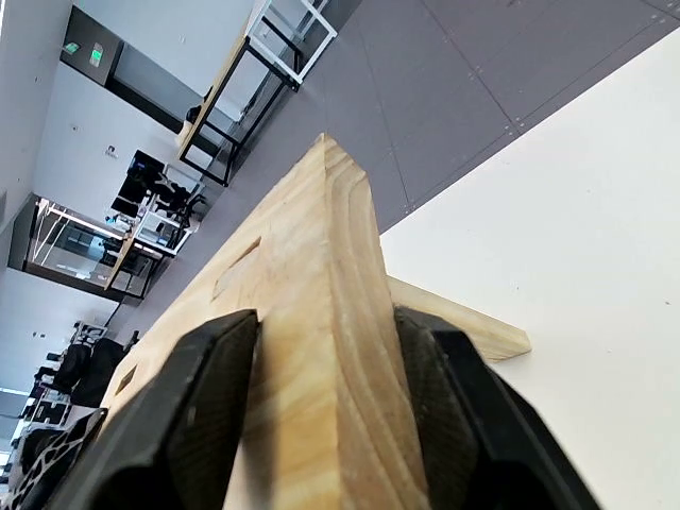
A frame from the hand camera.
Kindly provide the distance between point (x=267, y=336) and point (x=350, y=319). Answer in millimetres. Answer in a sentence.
Measured point to point, point (x=267, y=336) and point (x=350, y=319) are 29 millimetres apart.
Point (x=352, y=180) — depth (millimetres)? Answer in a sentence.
The distance from the camera to point (x=352, y=180) comes out to 128 millimetres.
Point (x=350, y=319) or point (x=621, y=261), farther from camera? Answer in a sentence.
As for point (x=350, y=319) and point (x=621, y=261), the farther away is point (x=621, y=261).
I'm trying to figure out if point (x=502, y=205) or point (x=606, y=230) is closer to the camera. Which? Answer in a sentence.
Weighing point (x=502, y=205) against point (x=606, y=230) for camera distance, the nearer is point (x=606, y=230).
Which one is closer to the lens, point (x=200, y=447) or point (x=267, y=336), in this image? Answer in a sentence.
Of point (x=200, y=447) and point (x=267, y=336), the camera is closer to point (x=200, y=447).
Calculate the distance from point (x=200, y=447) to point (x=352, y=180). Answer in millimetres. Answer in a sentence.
The distance separating point (x=200, y=447) and point (x=352, y=180) is roughly 103 millimetres.
